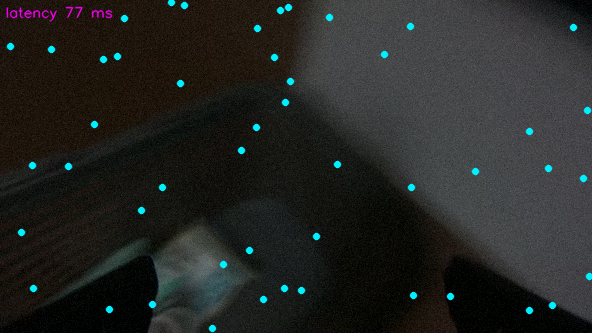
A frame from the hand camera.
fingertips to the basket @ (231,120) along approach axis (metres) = 0.30
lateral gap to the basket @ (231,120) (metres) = left: 0.08
